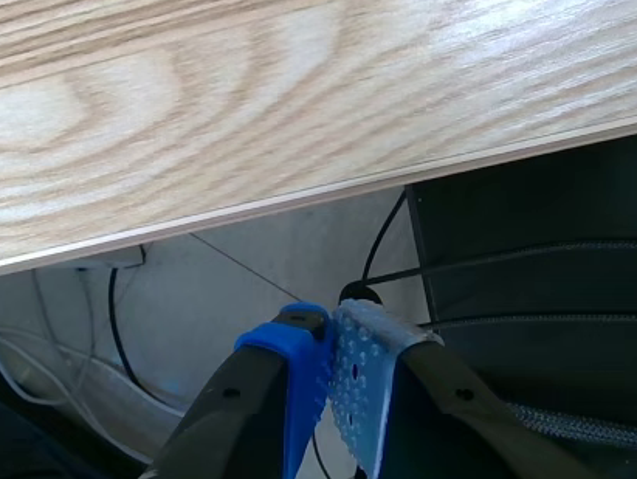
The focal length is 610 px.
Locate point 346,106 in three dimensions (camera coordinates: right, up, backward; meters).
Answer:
(0.005, 0.025, -0.119)

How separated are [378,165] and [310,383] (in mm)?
43

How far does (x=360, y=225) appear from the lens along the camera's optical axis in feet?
2.773

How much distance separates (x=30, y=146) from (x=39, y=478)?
0.830m

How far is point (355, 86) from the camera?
0.119 metres

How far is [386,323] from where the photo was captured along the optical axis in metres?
0.113

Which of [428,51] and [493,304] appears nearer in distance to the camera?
[428,51]

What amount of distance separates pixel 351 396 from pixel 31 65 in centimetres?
9.2

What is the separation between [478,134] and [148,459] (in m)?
0.862

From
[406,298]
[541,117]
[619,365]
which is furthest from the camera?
[406,298]

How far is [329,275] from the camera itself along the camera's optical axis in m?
0.846

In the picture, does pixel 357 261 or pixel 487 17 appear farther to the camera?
pixel 357 261

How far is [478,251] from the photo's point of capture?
0.343 meters

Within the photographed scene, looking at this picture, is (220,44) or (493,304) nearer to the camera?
(220,44)

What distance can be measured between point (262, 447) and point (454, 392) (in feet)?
0.098

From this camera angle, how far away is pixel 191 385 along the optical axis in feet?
2.806

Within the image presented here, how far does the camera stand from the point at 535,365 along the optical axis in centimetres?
33.9

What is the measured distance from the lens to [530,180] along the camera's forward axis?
1.124 feet

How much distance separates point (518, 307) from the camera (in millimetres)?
340

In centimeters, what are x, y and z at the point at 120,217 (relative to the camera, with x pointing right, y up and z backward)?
(-4.0, 0.4, -12.1)

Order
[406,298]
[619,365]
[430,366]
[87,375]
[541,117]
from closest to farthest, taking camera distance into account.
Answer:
[430,366] < [541,117] < [619,365] < [406,298] < [87,375]

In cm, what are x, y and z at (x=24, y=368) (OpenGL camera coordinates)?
(-44.1, -19.1, -87.1)
